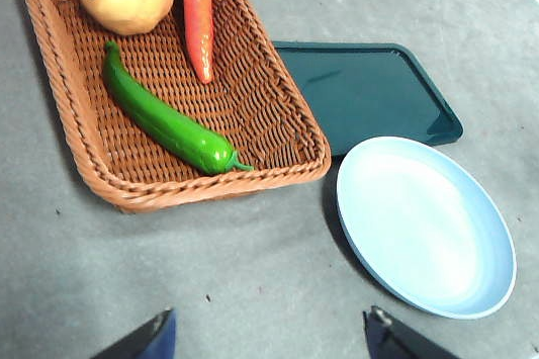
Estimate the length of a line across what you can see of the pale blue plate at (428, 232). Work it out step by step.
True span ≈ 19.7 cm
Opposite edges: (348, 152), (501, 305)
Span in pixels = sqrt((501 - 348)^2 + (305 - 152)^2) = 216 px
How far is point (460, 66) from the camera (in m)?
0.677
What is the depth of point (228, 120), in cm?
42.5
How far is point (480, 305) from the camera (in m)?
0.410
